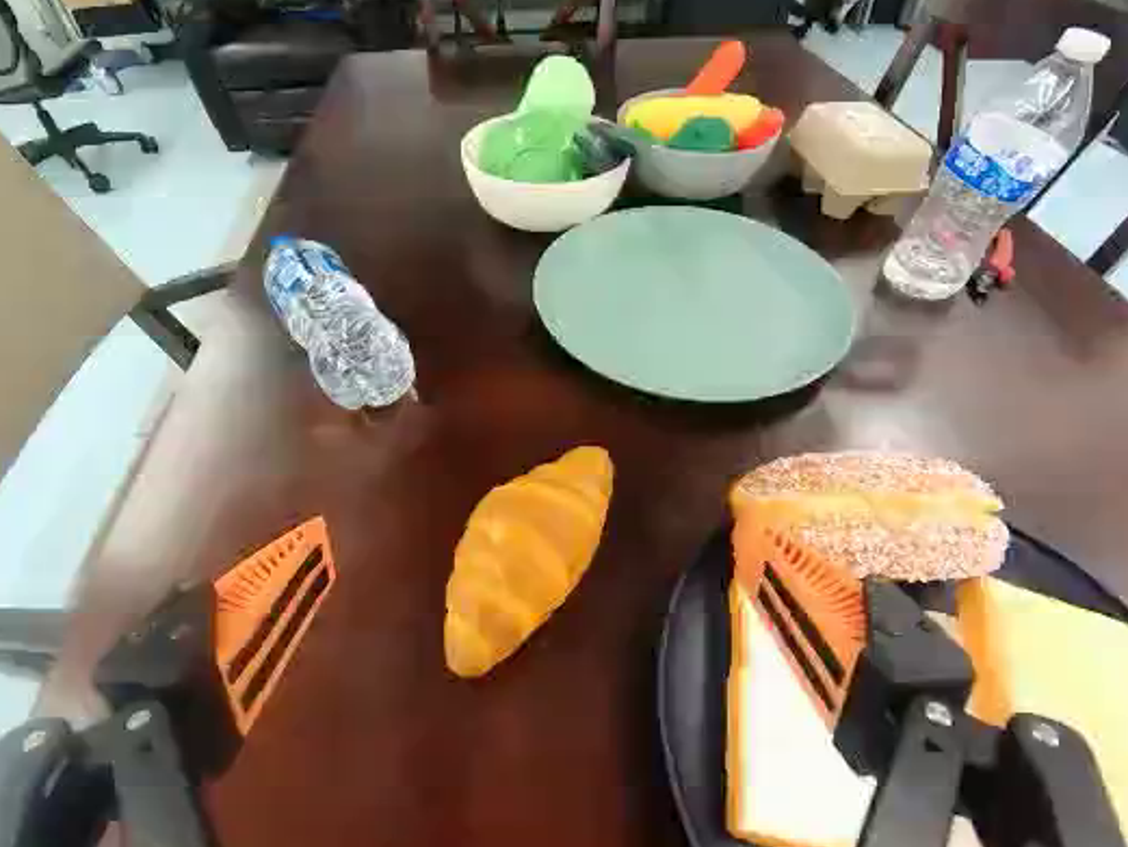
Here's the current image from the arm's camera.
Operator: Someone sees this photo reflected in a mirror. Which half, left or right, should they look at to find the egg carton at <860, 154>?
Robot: left
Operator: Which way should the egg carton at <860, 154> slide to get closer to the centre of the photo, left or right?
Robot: left
